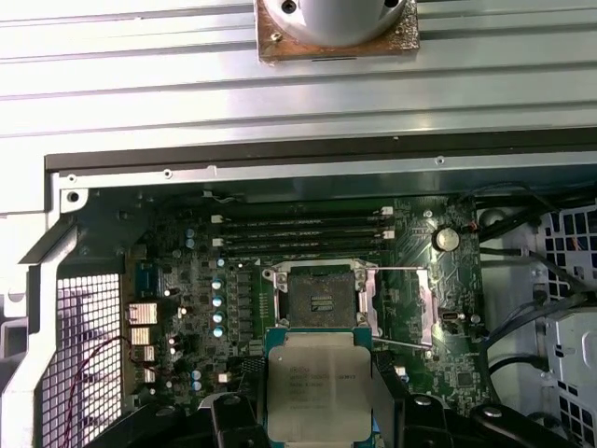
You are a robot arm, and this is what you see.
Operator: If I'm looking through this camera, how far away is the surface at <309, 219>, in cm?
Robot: 33.1 cm.
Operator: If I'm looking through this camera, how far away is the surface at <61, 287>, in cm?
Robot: 22.6 cm.
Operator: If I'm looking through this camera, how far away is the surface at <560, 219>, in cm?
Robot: 31.3 cm.
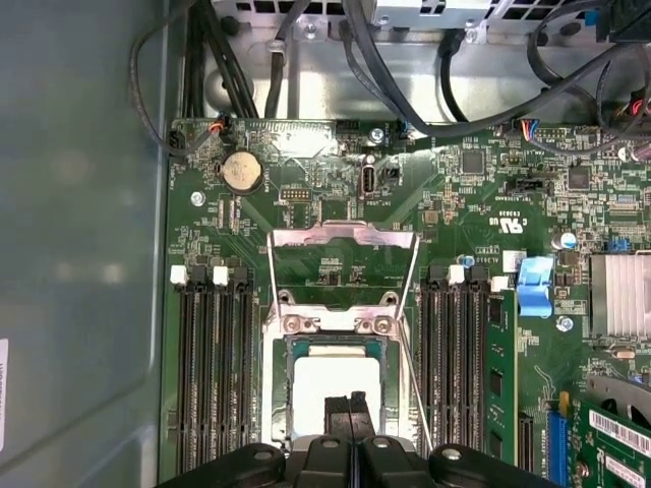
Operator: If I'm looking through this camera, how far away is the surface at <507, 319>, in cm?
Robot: 18.6 cm.
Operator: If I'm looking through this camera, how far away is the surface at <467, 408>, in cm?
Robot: 20.6 cm.
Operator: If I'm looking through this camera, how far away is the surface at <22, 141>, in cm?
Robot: 11.1 cm.
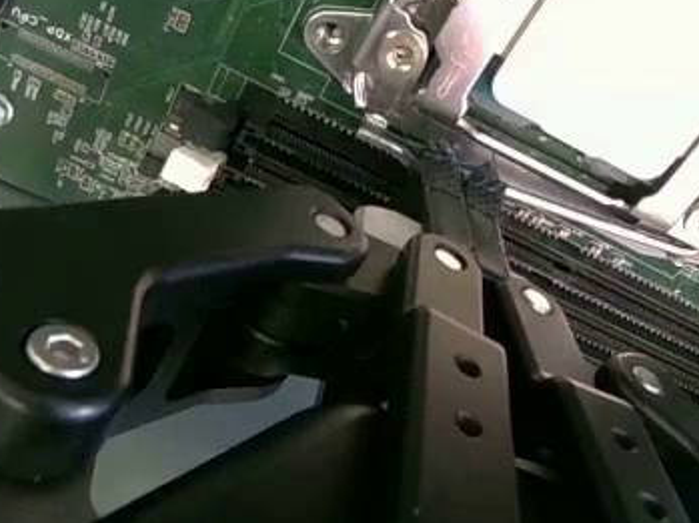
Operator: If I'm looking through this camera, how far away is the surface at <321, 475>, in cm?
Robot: 7.7 cm.
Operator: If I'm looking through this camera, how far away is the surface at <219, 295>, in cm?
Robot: 9.7 cm.
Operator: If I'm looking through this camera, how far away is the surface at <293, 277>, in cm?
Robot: 10.5 cm.
